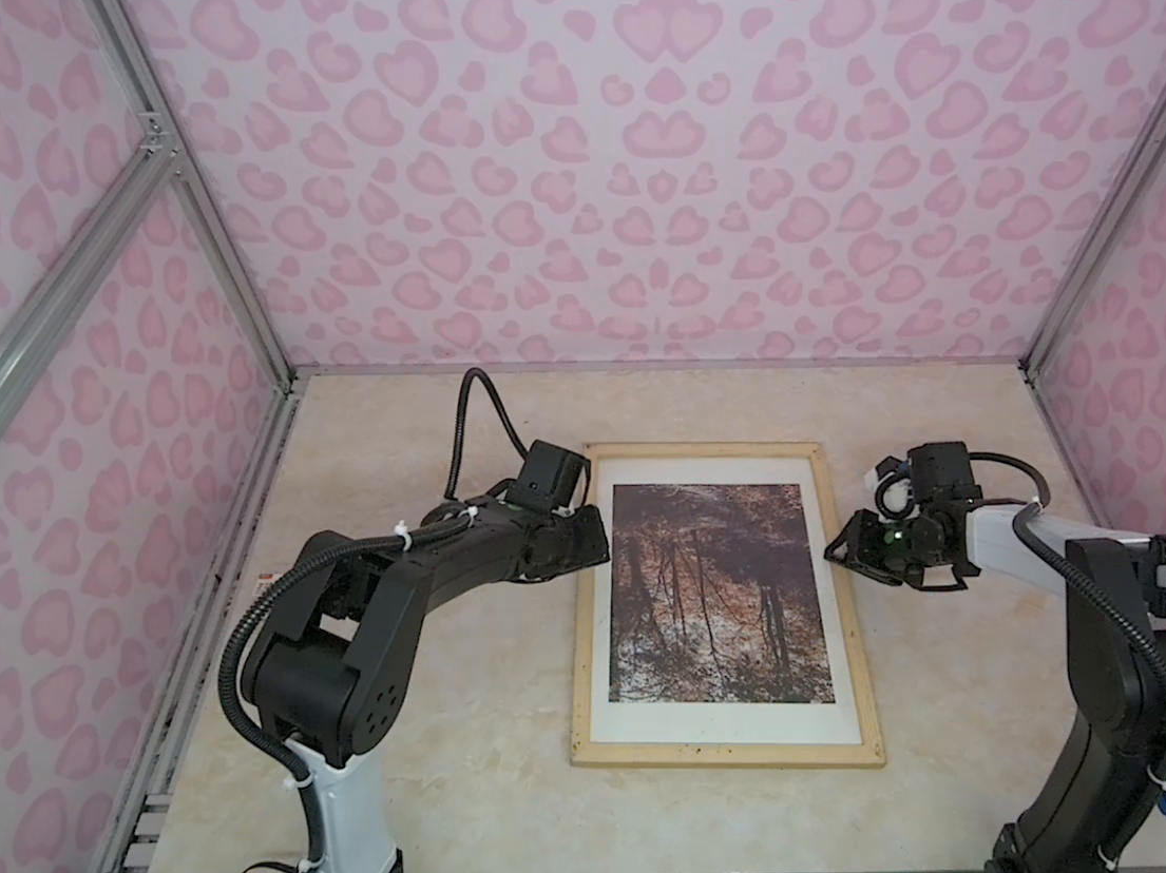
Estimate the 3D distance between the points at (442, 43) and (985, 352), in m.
0.918
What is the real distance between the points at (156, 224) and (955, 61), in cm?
97.1
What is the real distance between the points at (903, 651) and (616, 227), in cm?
65.5
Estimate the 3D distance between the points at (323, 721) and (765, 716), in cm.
52.5
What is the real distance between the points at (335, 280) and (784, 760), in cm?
87.0
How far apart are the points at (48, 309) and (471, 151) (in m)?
0.494
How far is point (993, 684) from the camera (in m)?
0.915
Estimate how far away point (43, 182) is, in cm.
77.2
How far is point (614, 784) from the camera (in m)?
0.840
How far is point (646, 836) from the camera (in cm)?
81.1
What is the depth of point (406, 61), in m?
0.911
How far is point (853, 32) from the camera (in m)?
0.890
